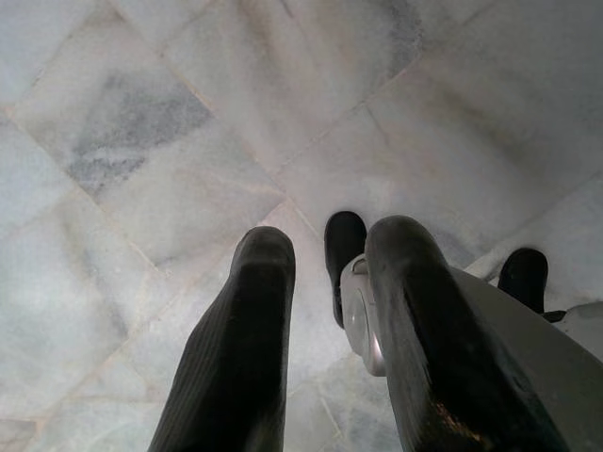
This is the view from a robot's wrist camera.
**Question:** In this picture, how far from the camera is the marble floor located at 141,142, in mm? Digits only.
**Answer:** 635

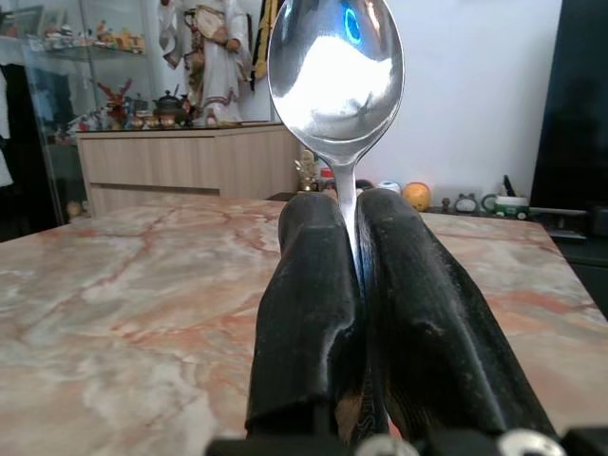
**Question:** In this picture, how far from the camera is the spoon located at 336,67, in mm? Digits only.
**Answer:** 107

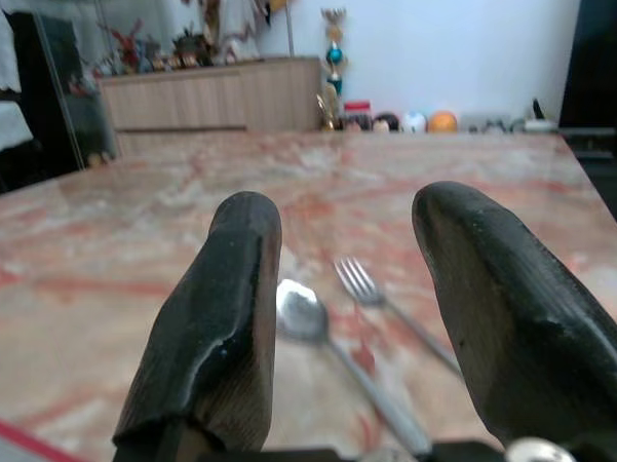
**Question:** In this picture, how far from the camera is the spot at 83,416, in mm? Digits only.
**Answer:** 239

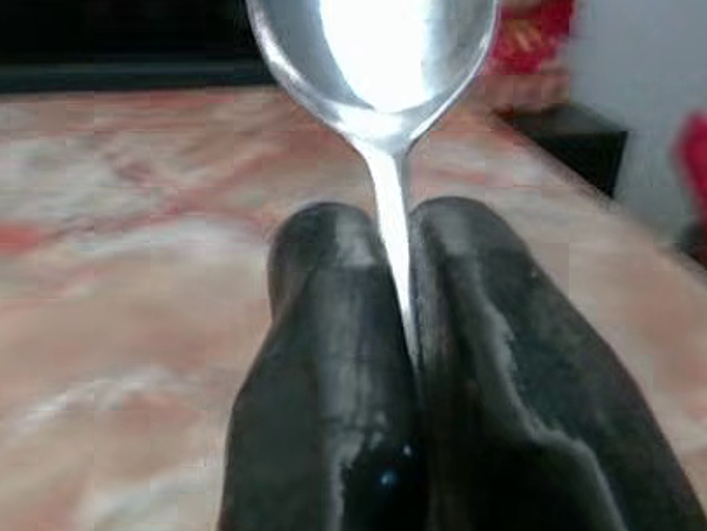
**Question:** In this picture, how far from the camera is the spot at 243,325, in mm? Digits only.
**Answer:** 392

